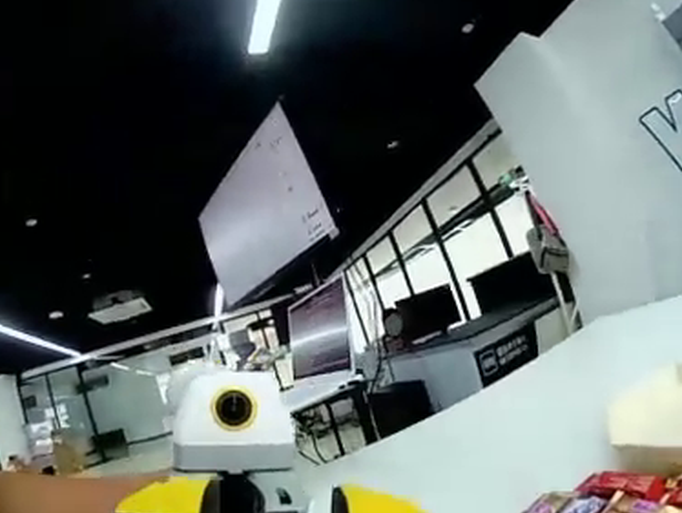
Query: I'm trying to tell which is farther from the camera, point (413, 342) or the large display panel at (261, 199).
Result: Point (413, 342)
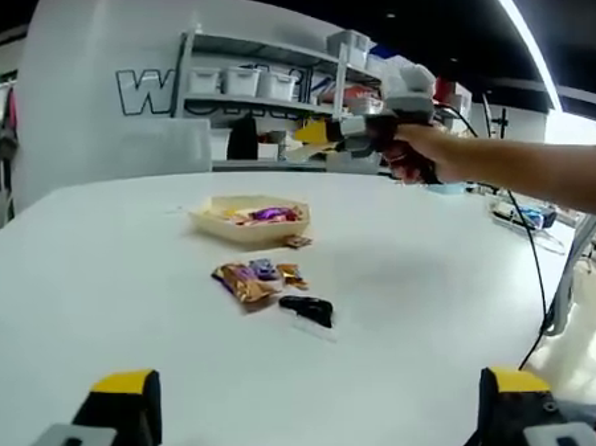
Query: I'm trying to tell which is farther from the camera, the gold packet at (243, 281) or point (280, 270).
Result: Point (280, 270)
